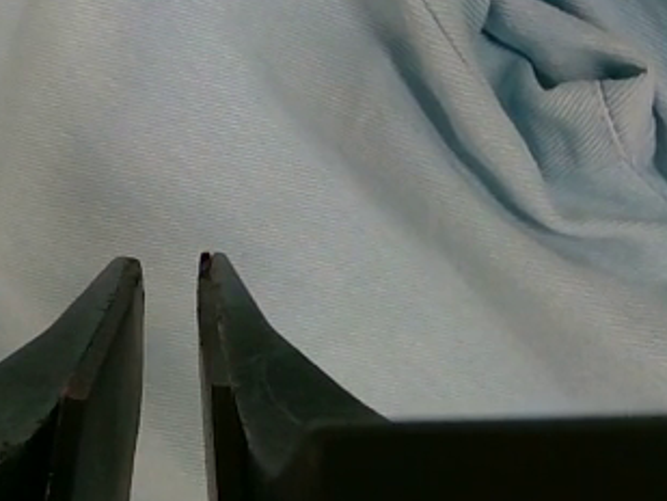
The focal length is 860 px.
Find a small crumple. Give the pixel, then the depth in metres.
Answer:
(564,102), 0.227 metres

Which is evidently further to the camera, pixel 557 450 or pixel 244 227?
pixel 244 227

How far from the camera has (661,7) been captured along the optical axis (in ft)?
0.777

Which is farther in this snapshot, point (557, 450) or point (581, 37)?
point (581, 37)

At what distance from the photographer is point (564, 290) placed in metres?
0.252

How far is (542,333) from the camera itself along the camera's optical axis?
25.8cm

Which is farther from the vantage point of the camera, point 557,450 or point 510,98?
point 510,98

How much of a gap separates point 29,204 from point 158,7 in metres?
0.075

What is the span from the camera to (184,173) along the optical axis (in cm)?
25.7

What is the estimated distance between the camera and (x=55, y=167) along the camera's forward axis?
0.848 feet

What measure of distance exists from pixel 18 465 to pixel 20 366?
1.28 inches

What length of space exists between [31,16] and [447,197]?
137 millimetres

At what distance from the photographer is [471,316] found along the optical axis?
0.259 m

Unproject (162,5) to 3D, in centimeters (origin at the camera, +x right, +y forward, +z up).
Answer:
(-5.0, 24.4, 7.3)

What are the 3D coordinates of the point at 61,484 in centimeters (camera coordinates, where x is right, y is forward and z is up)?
(-2.3, 7.0, -1.9)

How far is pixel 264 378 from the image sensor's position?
0.092 metres

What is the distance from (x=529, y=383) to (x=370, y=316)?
0.161 feet

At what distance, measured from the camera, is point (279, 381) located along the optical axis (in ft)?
0.301
